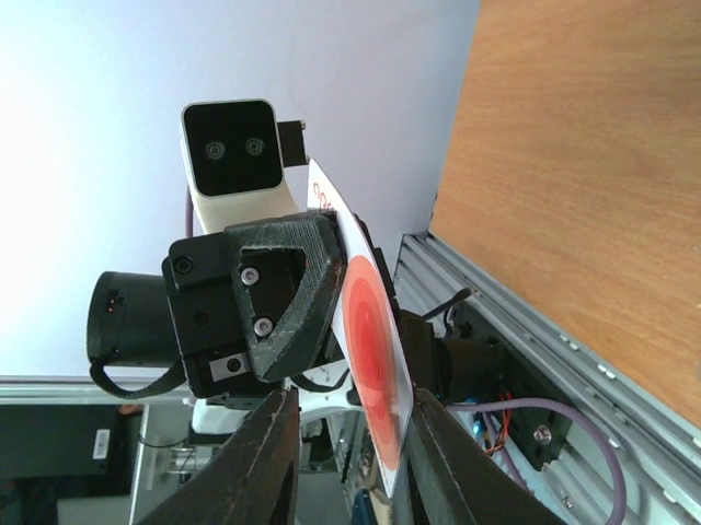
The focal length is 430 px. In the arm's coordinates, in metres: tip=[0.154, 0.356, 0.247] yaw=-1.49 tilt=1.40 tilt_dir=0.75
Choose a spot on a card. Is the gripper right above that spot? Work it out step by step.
Card: pixel (364, 325)
Spot straight below the gripper: (400, 413)
Error right in the image ≈ -0.011 m
Error up in the image ≈ 0.024 m
Image right, in the arm's axes = (cos(yaw), sin(yaw)) = (cos(-1.49), sin(-1.49)) = (0.081, -0.997)
Image up, in the arm's axes = (-sin(yaw), cos(yaw)) = (0.997, 0.081)
Move = error right · image right + error up · image up = -0.011 · (0.081, -0.997) + 0.024 · (0.997, 0.081) = (0.023, 0.013) m
Target = tip + move = (0.154, 0.356) + (0.023, 0.013) = (0.177, 0.369) m
Length of the move = √(0.023² + 0.013²) = 0.026 m
Lined up (within 0.02 m)? 0.026 ≥ 0.02, so no
